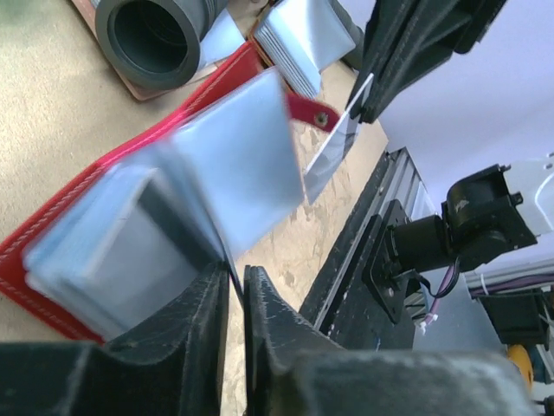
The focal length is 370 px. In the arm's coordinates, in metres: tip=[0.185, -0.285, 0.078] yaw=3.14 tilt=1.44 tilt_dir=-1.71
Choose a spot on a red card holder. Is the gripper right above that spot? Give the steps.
Red card holder: pixel (1, 266)
Going straight down, the gripper lands at: (139, 308)
Error right in the picture ≈ -0.071 m
Error up in the picture ≈ -0.009 m (as if seen from straight overhead; perspective puts the point's pixel above the landing spot)
Picture right, in the arm's axes = (cos(yaw), sin(yaw)) = (cos(3.14), sin(3.14)) = (-1.000, 0.002)
Picture up, in the arm's axes = (-sin(yaw), cos(yaw)) = (-0.002, -1.000)
Move = error right · picture right + error up · picture up = -0.071 · (-1.000, 0.002) + (-0.009) · (-0.002, -1.000) = (0.071, 0.009) m
Target = tip + move = (0.185, -0.285) + (0.071, 0.009) = (0.256, -0.276) m
Distance to move = √(0.071² + 0.009²) = 0.072 m
Lined up (within 0.02 m)? 0.072 ≥ 0.02, so no
